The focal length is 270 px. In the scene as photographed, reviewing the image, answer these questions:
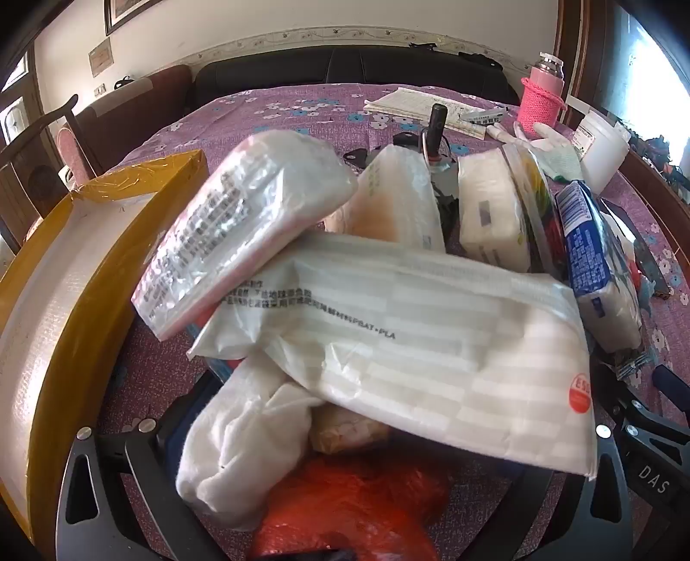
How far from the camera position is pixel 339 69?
3.304ft

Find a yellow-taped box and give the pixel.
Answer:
(65, 302)

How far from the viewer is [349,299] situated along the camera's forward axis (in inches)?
2.42

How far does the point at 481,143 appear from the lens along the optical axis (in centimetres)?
27.9

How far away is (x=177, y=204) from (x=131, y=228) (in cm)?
4.7

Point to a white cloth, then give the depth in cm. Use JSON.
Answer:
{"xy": [242, 445], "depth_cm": 5.3}

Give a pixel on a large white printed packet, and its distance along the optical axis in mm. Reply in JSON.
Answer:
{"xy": [410, 358], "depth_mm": 59}

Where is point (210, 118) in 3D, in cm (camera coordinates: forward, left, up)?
(36.6, 24.4, 31.3)

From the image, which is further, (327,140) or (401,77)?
(401,77)

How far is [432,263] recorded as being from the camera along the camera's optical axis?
0.061m

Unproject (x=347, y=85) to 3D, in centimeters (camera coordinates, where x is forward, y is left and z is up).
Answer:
(45.9, -0.9, 45.2)

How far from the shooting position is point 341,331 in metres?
0.063

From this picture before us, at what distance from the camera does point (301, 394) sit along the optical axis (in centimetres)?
6.5

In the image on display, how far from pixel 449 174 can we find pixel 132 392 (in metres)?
0.204

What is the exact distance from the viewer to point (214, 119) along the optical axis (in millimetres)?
362

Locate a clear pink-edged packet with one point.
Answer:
(242,229)

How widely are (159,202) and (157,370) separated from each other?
9.8 centimetres

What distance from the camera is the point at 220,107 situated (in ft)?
1.349

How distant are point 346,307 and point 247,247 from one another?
26mm

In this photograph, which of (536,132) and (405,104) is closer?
(536,132)

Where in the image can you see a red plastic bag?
(354,509)

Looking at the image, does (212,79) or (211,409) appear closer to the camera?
(211,409)
